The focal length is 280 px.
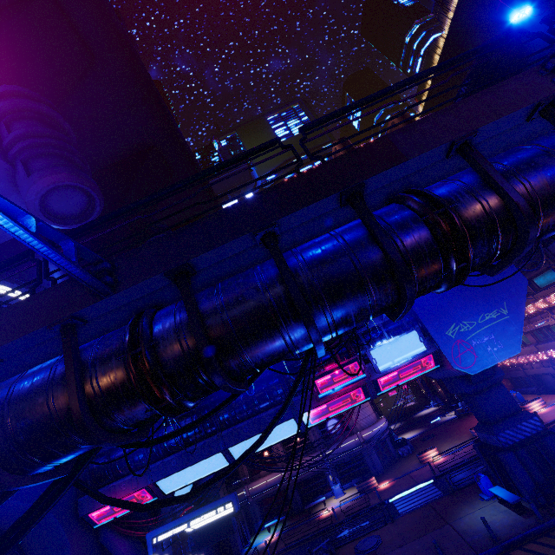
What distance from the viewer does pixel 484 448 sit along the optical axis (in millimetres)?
19094

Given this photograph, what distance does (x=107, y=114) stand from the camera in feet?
167

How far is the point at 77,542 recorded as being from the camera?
54.6 ft

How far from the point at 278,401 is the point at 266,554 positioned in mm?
18206

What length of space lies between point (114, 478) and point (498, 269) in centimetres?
2349

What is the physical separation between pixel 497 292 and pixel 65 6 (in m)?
61.6

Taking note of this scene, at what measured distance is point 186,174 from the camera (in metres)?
68.6

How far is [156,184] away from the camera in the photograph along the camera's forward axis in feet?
202

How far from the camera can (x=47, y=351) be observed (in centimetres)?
505

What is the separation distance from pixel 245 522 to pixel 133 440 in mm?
36819

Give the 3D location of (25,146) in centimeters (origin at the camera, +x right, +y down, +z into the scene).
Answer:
(-2235, -1158, 2462)

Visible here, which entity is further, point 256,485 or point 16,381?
point 256,485

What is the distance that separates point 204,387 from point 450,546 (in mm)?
20723

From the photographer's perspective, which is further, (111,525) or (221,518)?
(111,525)

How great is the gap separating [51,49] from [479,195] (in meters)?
56.8

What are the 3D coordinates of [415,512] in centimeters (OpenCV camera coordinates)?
(1031, 1755, 2069)

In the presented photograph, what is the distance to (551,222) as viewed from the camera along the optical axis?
14.3 feet

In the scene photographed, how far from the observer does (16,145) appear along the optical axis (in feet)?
80.9

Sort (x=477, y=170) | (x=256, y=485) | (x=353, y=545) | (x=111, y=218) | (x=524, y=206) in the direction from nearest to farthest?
(x=524, y=206) → (x=477, y=170) → (x=111, y=218) → (x=353, y=545) → (x=256, y=485)

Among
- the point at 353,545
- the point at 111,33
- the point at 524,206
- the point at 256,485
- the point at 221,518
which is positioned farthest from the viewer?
the point at 111,33

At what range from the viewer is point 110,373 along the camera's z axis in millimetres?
4129

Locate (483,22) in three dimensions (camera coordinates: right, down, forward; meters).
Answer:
(52.79, -65.23, 71.12)
